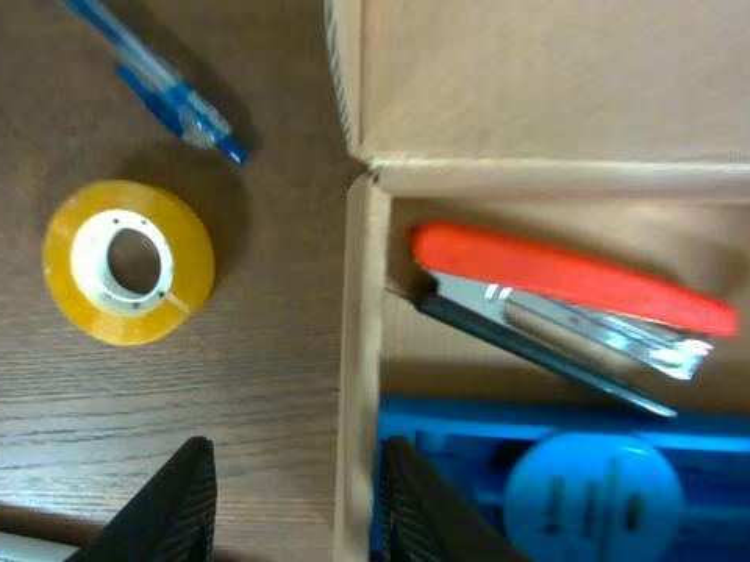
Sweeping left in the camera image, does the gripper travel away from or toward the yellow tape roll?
Toward
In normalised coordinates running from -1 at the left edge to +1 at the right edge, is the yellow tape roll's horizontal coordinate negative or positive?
Negative
